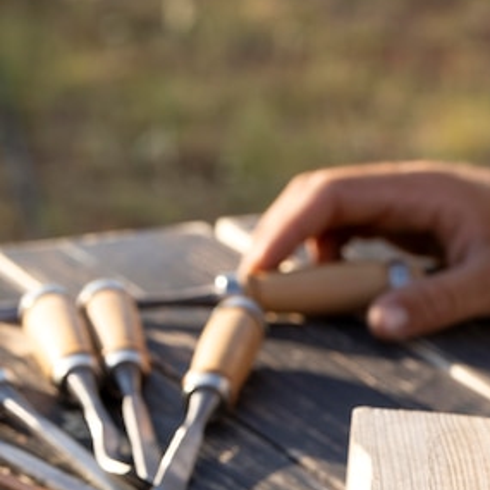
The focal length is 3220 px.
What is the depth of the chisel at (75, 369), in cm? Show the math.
Edge pixels: (39, 287), (133, 475)
Physical span ≈ 11.6 cm
Span in the image = √((133 − 39)² + (475 − 287)²) = 210 px
Depth = focal length × physical span / span in the image = 3220 × 11.6 / 210 = 177.9 cm
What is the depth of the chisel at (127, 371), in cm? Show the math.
Edge pixels: (87, 283), (153, 480)
Physical span ≈ 11.6 cm
Span in the image = √((153 − 87)² + (480 − 283)²) = 208 px
Depth = focal length × physical span / span in the image = 3220 × 11.6 / 208 = 179.6 cm
